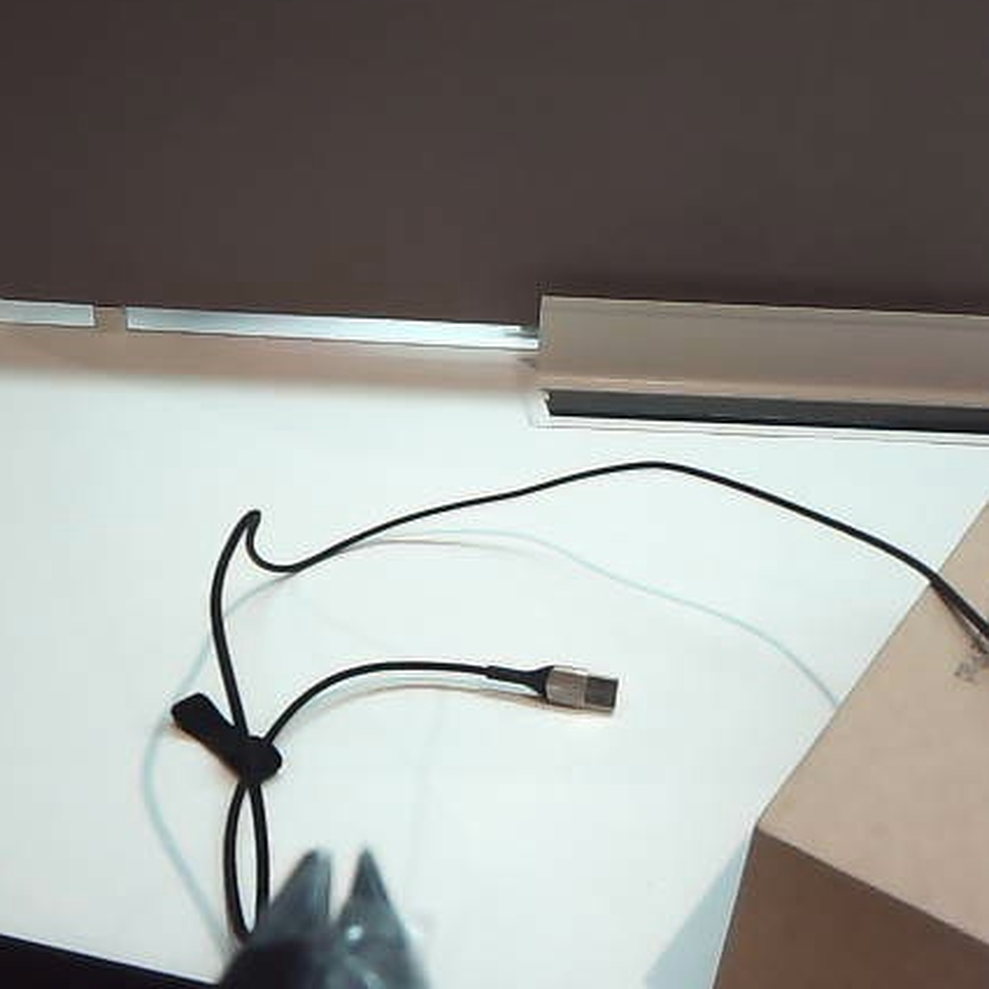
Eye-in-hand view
Distance from the fingertips to the box located at 948,806: 22.9 cm.
